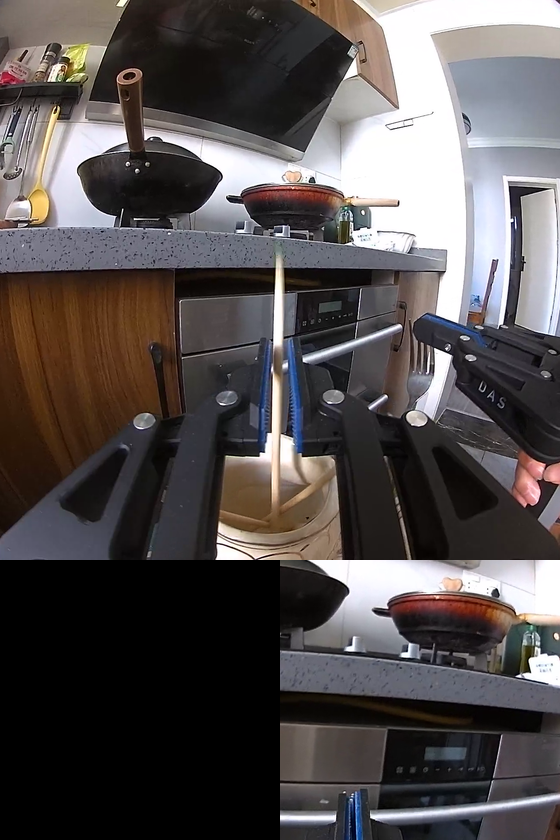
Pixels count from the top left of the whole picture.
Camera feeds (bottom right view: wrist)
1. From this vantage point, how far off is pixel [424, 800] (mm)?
429
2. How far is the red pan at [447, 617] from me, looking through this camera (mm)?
637
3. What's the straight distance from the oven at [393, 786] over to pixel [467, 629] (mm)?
394
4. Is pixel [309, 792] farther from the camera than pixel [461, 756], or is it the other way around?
pixel [461, 756]
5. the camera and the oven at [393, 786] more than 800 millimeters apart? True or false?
false
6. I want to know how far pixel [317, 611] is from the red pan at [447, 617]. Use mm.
269
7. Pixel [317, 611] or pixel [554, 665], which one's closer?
pixel [317, 611]
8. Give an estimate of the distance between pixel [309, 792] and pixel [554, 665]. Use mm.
632
